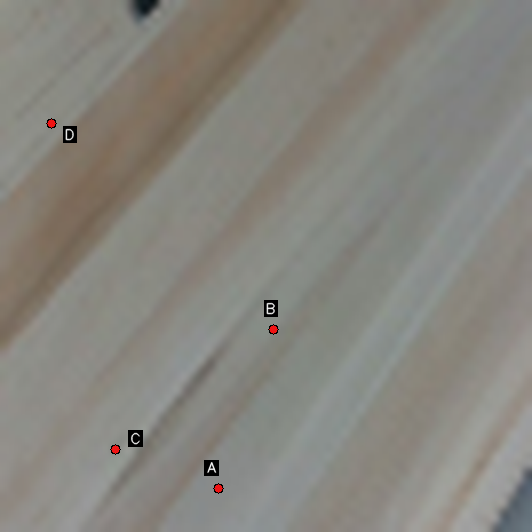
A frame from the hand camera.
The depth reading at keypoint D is 37.6 cm.
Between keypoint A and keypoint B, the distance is 6.7 cm.
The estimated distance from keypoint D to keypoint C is 12.0 cm.
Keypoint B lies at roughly 50.2 cm from the camera.
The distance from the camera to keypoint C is 43.9 cm.
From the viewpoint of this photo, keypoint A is 49.9 cm away.
